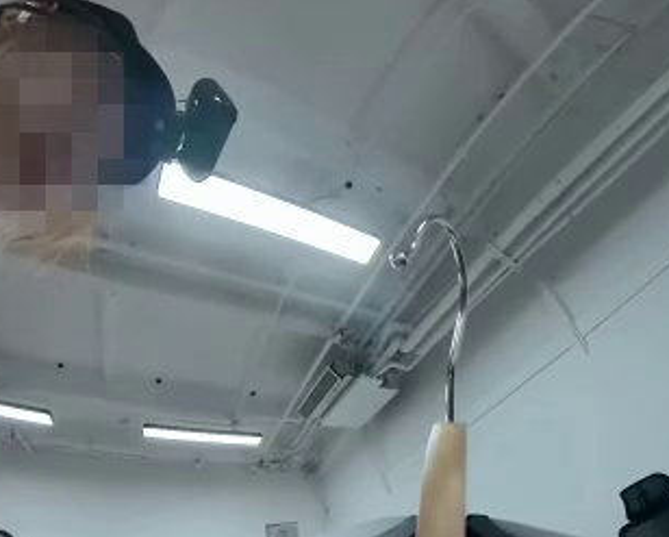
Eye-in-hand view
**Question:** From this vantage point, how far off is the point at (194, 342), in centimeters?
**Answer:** approx. 328.9 cm

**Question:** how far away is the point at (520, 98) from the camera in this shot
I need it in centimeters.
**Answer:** approx. 230.7 cm

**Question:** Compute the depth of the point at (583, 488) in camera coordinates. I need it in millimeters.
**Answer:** approx. 1288 mm

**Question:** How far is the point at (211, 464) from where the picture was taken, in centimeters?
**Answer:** approx. 418.5 cm

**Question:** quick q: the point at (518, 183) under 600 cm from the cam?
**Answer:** yep

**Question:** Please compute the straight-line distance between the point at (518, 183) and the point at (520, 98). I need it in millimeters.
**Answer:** approx. 691 mm

